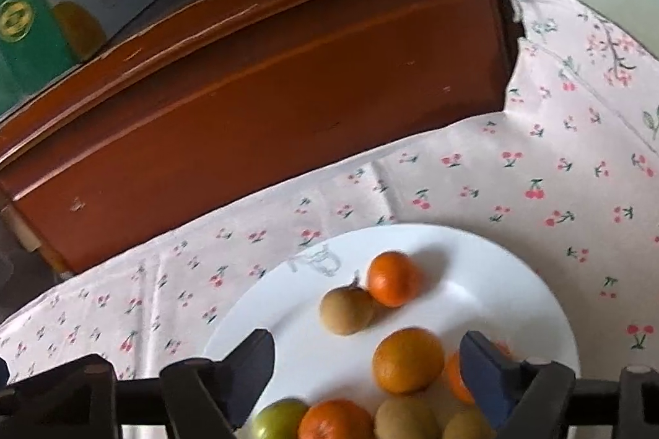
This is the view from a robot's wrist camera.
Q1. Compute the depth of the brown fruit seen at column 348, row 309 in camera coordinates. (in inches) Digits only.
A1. 9.3

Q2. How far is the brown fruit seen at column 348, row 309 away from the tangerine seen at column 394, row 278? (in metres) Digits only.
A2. 0.029

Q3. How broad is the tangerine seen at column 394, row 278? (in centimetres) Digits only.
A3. 2.8

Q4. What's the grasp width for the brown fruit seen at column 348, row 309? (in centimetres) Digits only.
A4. 3.0

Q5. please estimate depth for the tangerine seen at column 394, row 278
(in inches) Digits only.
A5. 9.3

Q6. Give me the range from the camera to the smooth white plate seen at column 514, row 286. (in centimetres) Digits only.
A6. 22.7

